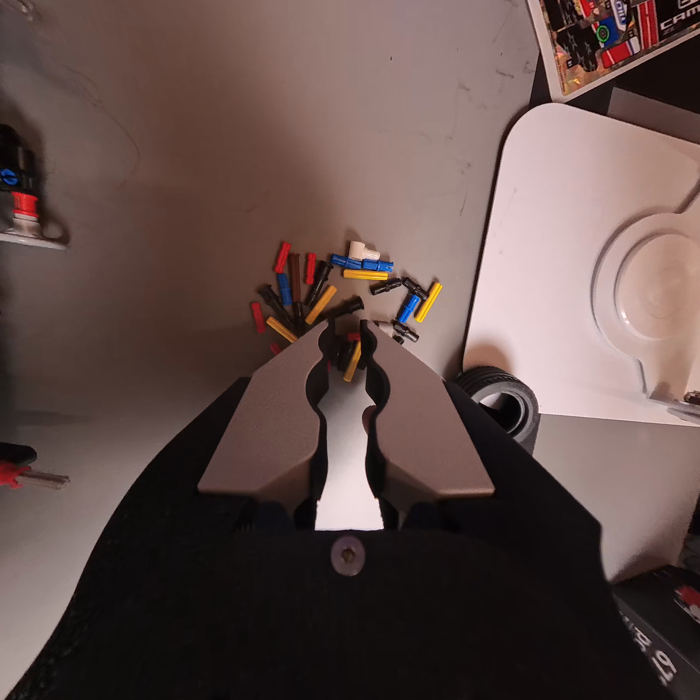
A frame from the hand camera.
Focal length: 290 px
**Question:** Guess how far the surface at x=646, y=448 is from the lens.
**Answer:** Roughly 20.5cm

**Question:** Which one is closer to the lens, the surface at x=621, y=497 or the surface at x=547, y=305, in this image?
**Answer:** The surface at x=547, y=305

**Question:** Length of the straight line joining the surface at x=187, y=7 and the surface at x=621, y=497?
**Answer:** Roughly 37.5cm

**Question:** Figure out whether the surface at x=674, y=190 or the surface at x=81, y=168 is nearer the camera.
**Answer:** The surface at x=81, y=168

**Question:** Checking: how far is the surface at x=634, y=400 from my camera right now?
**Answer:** Roughly 19.2cm

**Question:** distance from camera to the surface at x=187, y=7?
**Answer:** Roughly 12.8cm

